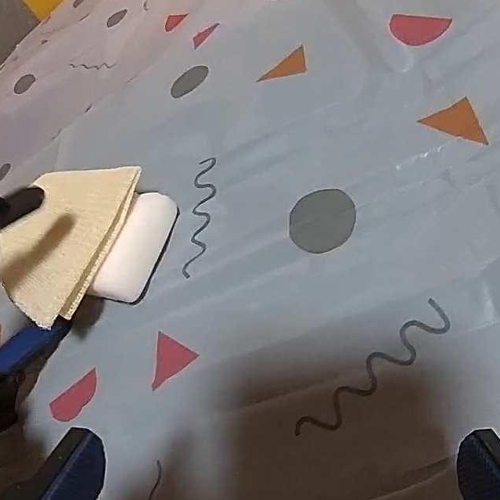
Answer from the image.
[INFO] Euclidean distance the white soft block at (146,247) to the cream cloth at (71,237): 4.2 centimetres
[INFO] grip width for the white soft block at (146,247): 2.5 centimetres
